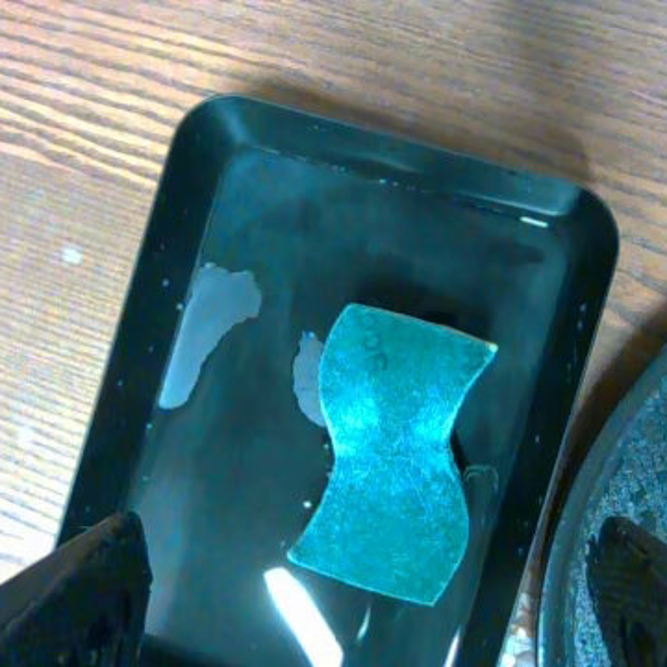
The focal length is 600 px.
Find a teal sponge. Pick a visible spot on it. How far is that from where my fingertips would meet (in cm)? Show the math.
Where the fingertips would meet: pixel (363, 547), depth ≈ 9.5 cm
Teal sponge: pixel (393, 454), depth ≈ 24.8 cm
Ahead = object depth - fingertip depth = 24.8 - 9.5 = 15.3 cm
Right of the fingertips ≈ 1.1 cm
Down from the fingertips ≈ 1.6 cm
Distance = √(ahead² + right² + down²) = √(15.3² + 1.1² + 1.6²) = 15.4 cm
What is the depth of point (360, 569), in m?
0.248
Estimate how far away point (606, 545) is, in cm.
9.1
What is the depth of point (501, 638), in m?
0.257
